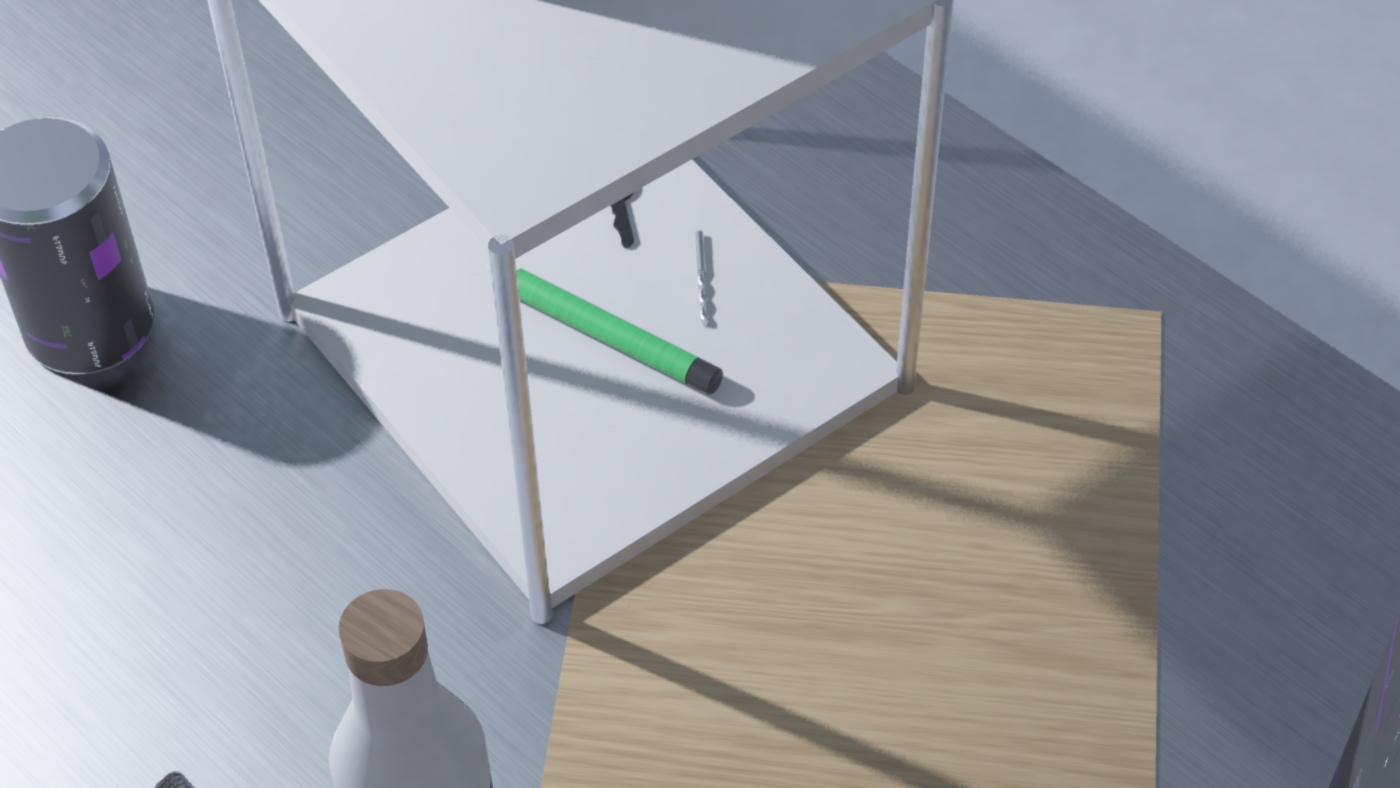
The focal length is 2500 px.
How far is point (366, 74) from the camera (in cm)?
99.7
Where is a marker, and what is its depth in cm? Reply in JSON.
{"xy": [618, 333], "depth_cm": 122.0}
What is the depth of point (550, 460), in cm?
119.1
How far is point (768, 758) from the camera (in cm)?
110.9
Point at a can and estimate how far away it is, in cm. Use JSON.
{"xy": [69, 249], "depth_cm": 116.6}
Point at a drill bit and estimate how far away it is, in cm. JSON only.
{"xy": [701, 273], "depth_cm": 125.4}
